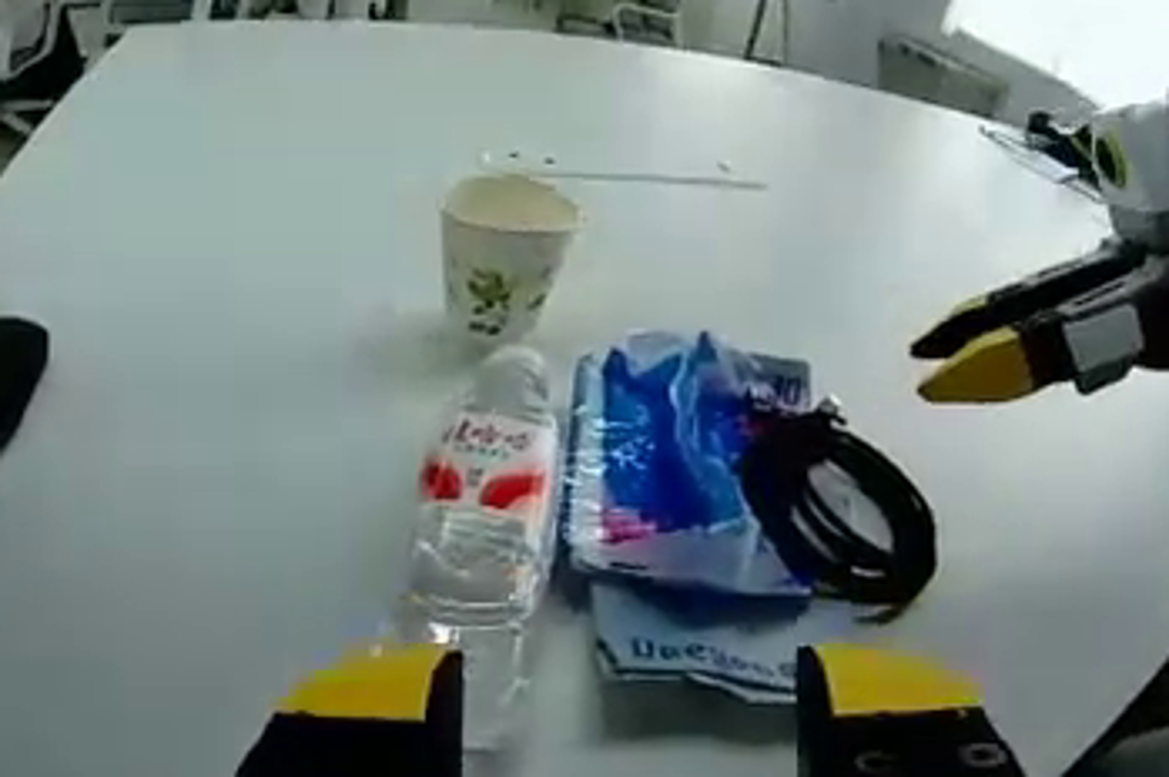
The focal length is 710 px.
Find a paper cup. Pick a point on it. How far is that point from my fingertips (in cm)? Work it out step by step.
Where the fingertips would meet: at (618, 615), depth ≈ 12.4 cm
Paper cup: at (510, 279), depth ≈ 35.0 cm
Forward = object depth − fingertip depth = 35.0 − 12.4 = 22.6 cm
Right of the fingertips ≈ -5.8 cm
Down from the fingertips ≈ -8.2 cm
Total distance = √(forward² + right² + down²) = √(22.6² + (-5.8)² + (-8.2)²) = 24.7 cm
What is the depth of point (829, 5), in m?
3.272
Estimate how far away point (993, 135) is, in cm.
148.7
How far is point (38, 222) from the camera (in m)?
0.370
